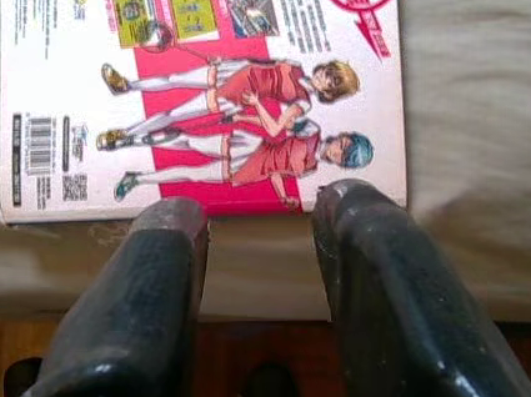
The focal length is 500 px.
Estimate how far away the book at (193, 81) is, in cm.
27.1
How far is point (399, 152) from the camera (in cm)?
25.1
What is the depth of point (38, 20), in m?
0.277
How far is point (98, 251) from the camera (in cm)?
27.7
